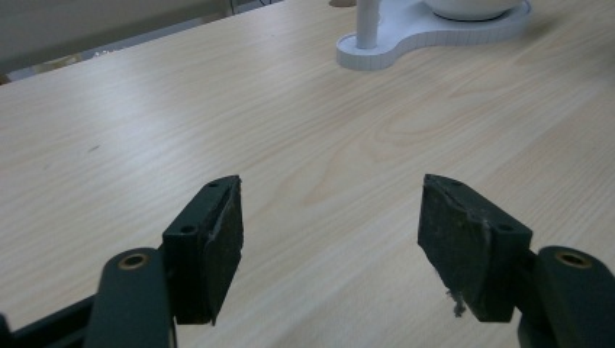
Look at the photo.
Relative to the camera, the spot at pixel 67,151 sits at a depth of 23.5 cm.
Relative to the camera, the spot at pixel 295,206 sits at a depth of 18.1 cm.
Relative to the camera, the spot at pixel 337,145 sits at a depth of 21.7 cm.
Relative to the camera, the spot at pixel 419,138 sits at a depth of 21.7 cm.
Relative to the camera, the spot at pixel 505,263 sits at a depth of 7.0 cm.
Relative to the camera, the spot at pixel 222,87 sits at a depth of 29.1 cm.
